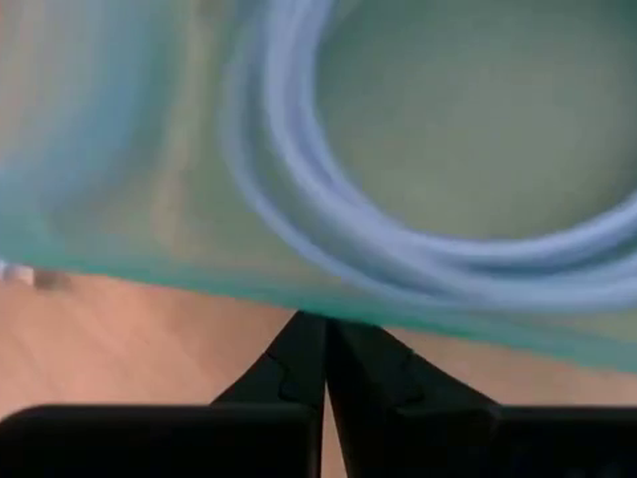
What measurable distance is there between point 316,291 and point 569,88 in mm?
101

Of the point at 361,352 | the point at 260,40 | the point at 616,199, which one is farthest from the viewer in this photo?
the point at 260,40

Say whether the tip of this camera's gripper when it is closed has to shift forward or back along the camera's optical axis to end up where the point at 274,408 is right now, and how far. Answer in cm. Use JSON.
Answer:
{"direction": "back", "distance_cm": 7.4}

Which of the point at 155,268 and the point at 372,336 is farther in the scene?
the point at 155,268

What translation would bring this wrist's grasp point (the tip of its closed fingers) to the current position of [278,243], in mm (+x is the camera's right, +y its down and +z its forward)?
(-14, -18, 36)

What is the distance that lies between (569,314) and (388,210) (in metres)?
0.059

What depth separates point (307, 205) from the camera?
143 mm

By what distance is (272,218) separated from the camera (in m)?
0.147

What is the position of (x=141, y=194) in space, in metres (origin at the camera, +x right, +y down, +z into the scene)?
(-0.066, -0.017, 0.155)

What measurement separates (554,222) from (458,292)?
0.037 metres

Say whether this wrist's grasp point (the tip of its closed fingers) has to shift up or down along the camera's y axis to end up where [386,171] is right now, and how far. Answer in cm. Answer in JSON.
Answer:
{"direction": "up", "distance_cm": 4.1}

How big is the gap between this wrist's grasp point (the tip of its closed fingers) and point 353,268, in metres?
0.032

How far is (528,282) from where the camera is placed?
128 mm

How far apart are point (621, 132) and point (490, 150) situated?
38mm

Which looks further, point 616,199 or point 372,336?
point 616,199

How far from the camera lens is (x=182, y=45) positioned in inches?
6.37

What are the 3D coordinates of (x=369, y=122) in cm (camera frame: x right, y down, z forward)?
(1.7, -3.9, 14.7)

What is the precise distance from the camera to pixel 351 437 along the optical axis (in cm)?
8.0

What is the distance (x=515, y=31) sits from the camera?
14.6 centimetres

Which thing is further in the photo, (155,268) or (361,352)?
(155,268)

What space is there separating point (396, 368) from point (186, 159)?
0.116 m

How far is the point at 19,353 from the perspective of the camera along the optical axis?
153 millimetres

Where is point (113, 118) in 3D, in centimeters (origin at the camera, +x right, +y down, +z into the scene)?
(-8.0, -4.7, 16.1)

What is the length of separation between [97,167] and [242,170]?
0.058 metres

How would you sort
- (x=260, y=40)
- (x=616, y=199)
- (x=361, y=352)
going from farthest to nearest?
(x=260, y=40) → (x=616, y=199) → (x=361, y=352)

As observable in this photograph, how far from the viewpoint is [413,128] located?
0.145m

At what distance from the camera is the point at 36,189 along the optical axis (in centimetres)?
16.0
